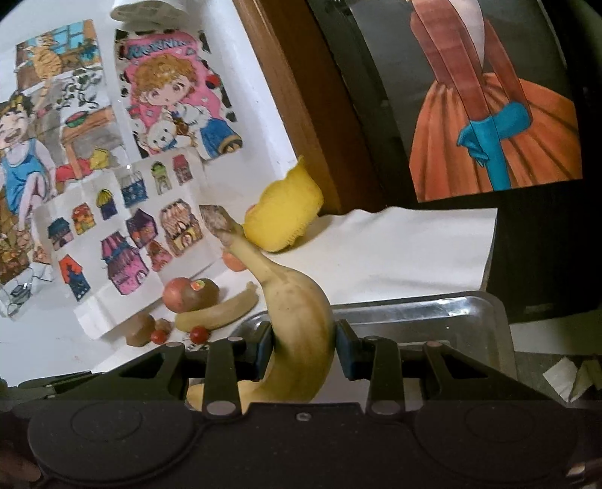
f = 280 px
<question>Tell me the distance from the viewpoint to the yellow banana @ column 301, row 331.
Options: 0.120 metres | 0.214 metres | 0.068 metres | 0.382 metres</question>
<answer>0.120 metres</answer>
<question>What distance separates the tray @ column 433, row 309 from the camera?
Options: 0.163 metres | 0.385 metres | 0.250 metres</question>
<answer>0.250 metres</answer>
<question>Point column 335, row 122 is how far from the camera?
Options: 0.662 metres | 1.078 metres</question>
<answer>0.662 metres</answer>
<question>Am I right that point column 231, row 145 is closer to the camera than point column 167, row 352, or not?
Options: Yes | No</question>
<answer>No</answer>
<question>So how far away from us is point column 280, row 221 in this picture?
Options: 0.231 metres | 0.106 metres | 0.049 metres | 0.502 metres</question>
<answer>0.502 metres</answer>
